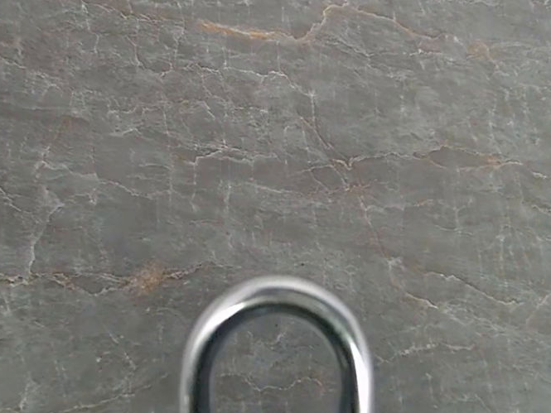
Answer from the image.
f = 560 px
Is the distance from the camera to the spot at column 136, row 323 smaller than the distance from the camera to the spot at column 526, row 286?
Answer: Yes.
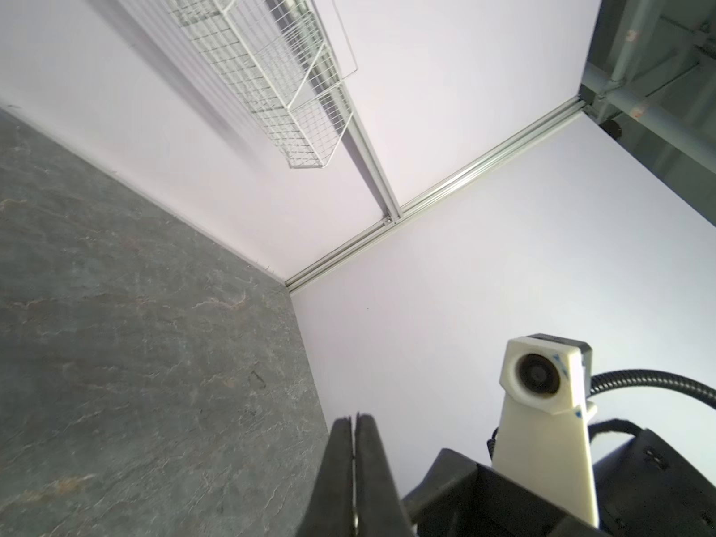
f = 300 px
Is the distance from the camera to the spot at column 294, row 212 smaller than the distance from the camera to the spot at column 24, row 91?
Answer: No.
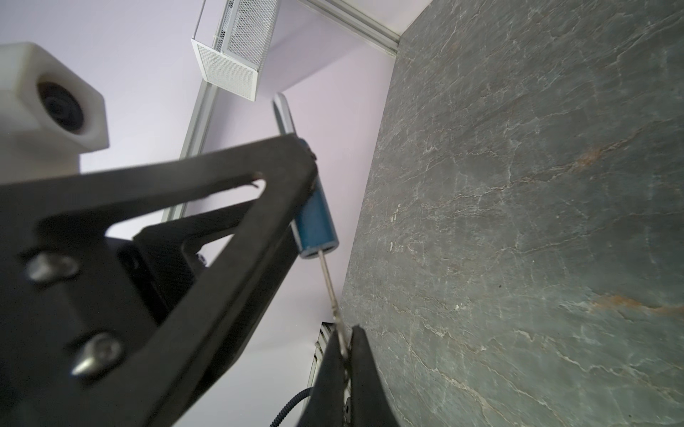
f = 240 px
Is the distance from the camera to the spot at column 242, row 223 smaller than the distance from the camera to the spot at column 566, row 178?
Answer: Yes.
